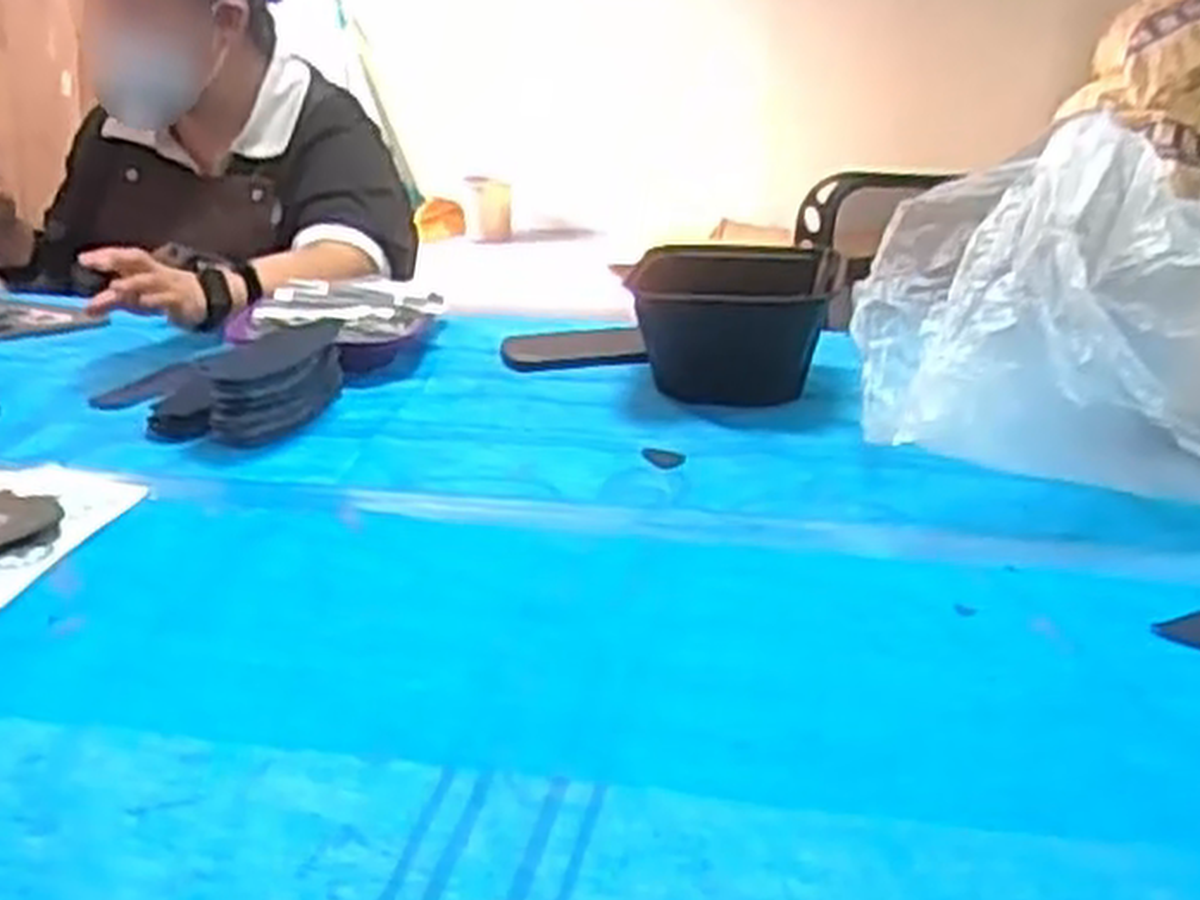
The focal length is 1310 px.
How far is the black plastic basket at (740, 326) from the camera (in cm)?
103.7
